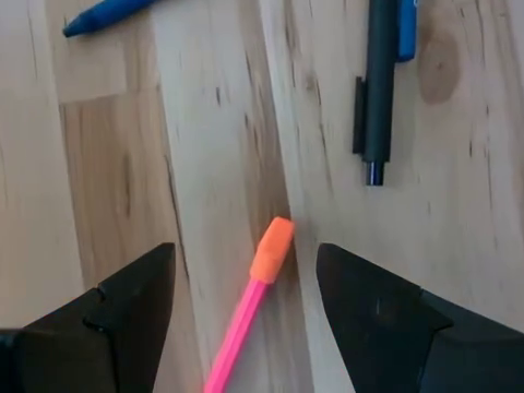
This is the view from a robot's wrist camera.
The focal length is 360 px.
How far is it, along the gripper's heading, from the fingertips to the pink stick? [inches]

0.8

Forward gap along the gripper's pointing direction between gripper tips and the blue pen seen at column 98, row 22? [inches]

2.6

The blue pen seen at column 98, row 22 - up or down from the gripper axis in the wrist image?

up

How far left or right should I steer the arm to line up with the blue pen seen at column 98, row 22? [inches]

2.4 to the left

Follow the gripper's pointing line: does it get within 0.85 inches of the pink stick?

No

